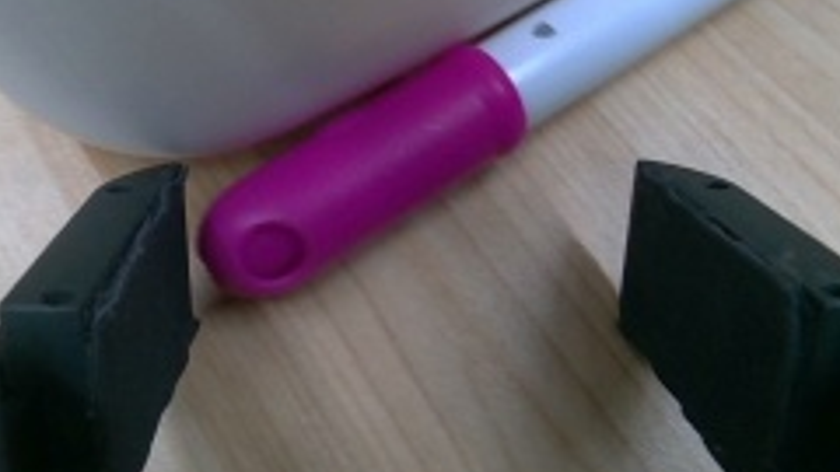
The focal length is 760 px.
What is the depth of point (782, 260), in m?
0.066
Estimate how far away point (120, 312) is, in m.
0.066
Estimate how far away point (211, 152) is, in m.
0.103
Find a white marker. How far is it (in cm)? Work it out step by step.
Location: (453, 117)
Endpoints: (535, 10), (587, 90)
Size in the image = √((587 − 535)² + (90 − 10)²) = 95 px
True size ≈ 1.4 cm
Distance from the camera = focal length × true size / size in the image = 760 × 1.4 / 95 = 11.2 cm
